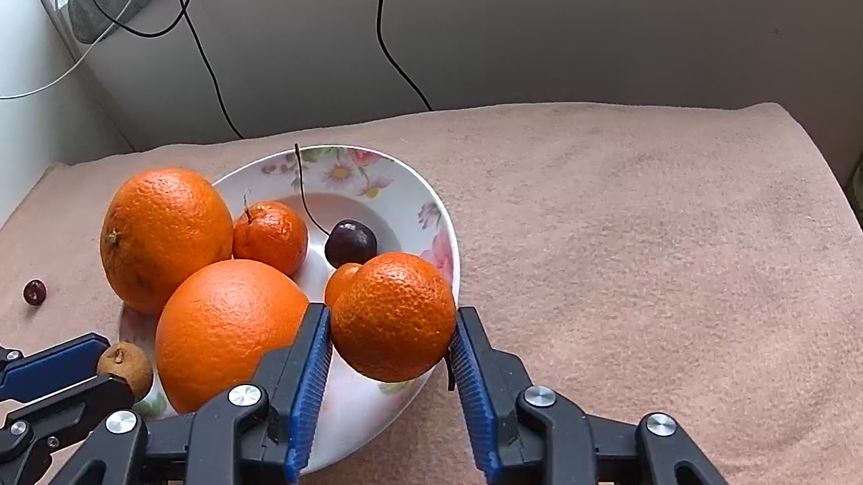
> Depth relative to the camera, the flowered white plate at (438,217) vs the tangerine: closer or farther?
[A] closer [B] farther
B
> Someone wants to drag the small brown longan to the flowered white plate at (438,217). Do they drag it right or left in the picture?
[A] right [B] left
A
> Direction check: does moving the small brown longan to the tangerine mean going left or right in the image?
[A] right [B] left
A
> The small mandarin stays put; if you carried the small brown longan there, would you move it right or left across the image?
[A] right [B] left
A
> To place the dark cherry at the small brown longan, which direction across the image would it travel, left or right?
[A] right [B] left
B
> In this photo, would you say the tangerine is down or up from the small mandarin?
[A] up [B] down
B
